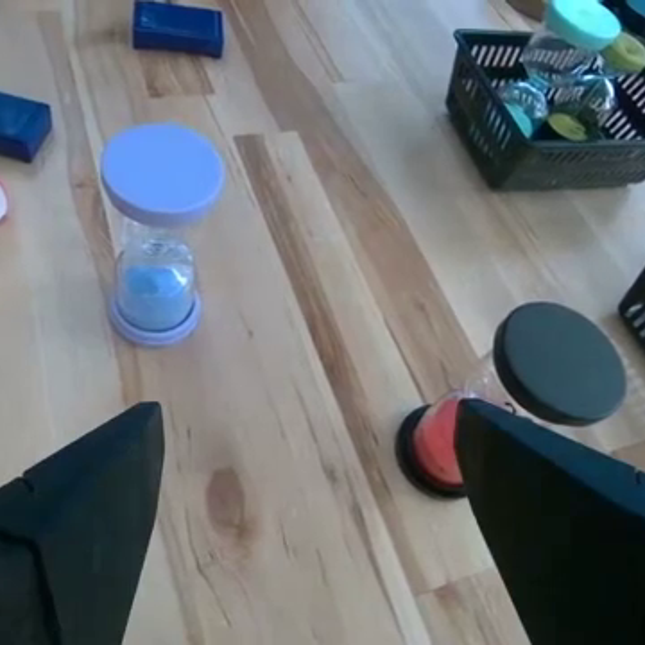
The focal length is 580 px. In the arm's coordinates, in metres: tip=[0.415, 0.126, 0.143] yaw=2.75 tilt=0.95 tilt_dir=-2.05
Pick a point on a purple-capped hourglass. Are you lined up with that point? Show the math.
Purple-capped hourglass: pixel (158, 233)
Going straight down, the gripper lands at: (250, 571)
Error right in the picture ≈ -0.045 m
Error up in the picture ≈ 0.107 m
Picture right, in the arm's axes = (cos(yaw), sin(yaw)) = (cos(2.75), sin(2.75)) = (-0.924, 0.382)
Picture up, in the arm's axes = (-sin(yaw), cos(yaw)) = (-0.382, -0.924)
Move = error right * picture right + error up * picture up = -0.045 * (-0.924, 0.382) + 0.107 * (-0.382, -0.924) = (0.001, -0.116) m
Goal = tip + move = (0.415, 0.126) + (0.001, -0.116) = (0.416, 0.010) m
Length of the move = sqrt(0.001^2 + (-0.116)^2) = 0.116 m
Lined up (within 0.02 m)? 0.116 >= 0.02, so no
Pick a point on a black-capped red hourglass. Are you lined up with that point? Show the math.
Black-capped red hourglass: pixel (538, 398)
Going straight down, the gripper lands at: (250, 571)
Error right in the picture ≈ 0.085 m
Error up in the picture ≈ 0.037 m
Picture right, in the arm's axes = (cos(yaw), sin(yaw)) = (cos(2.75), sin(2.75)) = (-0.924, 0.382)
Picture up, in the arm's axes = (-sin(yaw), cos(yaw)) = (-0.382, -0.924)
Move = error right * picture right + error up * picture up = 0.085 * (-0.924, 0.382) + 0.037 * (-0.382, -0.924) = (-0.093, -0.002) m
Goal = tip + move = (0.415, 0.126) + (-0.093, -0.002) = (0.322, 0.124) m
Length of the move = sqrt((-0.093)^2 + (-0.002)^2) = 0.093 m
Lined up (within 0.02 m)? 0.093 >= 0.02, so no
